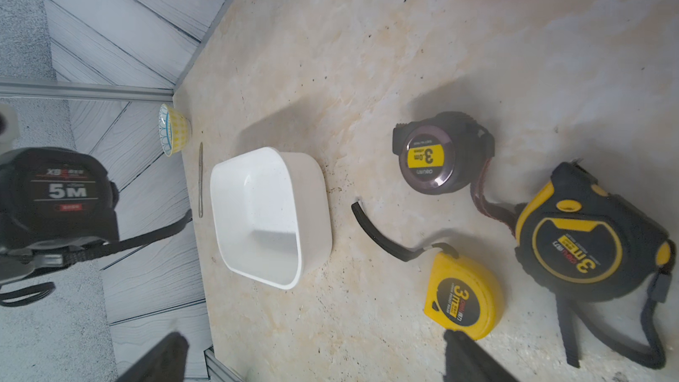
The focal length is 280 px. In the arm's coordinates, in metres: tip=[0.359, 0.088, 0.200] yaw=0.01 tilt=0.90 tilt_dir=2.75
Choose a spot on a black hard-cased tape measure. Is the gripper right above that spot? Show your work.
Black hard-cased tape measure: pixel (47, 193)
Where the gripper would land: (502, 224)
Error right in the picture ≈ -0.178 m
Error up in the picture ≈ 0.027 m
Picture right, in the arm's axes = (cos(yaw), sin(yaw)) = (cos(0.01), sin(0.01)) = (1.000, 0.010)
Picture up, in the arm's axes = (-sin(yaw), cos(yaw)) = (-0.010, 1.000)
Move = error right · picture right + error up · picture up = -0.178 · (1.000, 0.010) + 0.027 · (-0.010, 1.000) = (-0.178, 0.025) m
Target = tip + move = (0.359, 0.088) + (-0.178, 0.025) = (0.181, 0.113) m
Distance to move = √((-0.178)² + 0.025²) = 0.180 m
Lined up (within 0.02 m)? 0.180 ≥ 0.02, so no
